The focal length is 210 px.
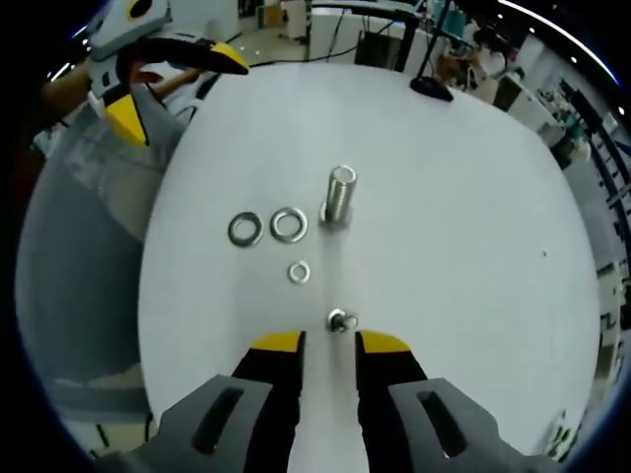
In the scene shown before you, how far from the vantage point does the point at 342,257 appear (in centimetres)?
18.6

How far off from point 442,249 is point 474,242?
5.6 cm

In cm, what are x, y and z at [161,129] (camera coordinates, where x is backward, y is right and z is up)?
(-21.6, -25.3, 17.4)

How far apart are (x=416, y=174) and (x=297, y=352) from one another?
0.233 meters

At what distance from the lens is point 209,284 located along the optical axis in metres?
0.169

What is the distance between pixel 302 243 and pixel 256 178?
0.299 ft

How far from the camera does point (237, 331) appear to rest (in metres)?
0.156

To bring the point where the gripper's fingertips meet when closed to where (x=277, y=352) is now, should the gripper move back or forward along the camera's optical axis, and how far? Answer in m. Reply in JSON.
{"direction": "back", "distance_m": 0.045}

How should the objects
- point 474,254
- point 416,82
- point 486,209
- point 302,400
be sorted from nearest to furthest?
point 302,400, point 474,254, point 486,209, point 416,82

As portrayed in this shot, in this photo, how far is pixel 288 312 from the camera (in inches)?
6.52

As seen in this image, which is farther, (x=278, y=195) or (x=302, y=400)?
(x=278, y=195)

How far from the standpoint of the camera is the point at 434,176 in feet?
0.760

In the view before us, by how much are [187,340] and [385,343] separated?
172mm

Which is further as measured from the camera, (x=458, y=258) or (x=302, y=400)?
(x=458, y=258)

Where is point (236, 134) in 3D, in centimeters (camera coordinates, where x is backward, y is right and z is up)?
(-23.9, -11.9, 14.4)

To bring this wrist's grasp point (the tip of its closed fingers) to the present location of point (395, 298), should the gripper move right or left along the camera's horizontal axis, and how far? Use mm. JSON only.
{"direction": "right", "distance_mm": 61}

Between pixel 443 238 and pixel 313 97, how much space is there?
28.5 centimetres

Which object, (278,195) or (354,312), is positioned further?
(278,195)

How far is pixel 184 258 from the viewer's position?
175 mm

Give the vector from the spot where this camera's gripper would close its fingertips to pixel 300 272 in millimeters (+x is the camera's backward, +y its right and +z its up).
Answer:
(-54, -24, 34)

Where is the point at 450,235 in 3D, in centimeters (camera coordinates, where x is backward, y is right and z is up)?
(-20.3, 14.1, 0.7)

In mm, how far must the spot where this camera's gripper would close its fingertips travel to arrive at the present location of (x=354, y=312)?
49

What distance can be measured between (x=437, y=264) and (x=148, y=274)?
306 mm

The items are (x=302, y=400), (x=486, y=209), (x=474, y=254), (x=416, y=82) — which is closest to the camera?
(x=302, y=400)

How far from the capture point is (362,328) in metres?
0.164

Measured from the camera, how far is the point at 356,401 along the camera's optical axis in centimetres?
13.9

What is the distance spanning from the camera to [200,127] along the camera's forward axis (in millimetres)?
247
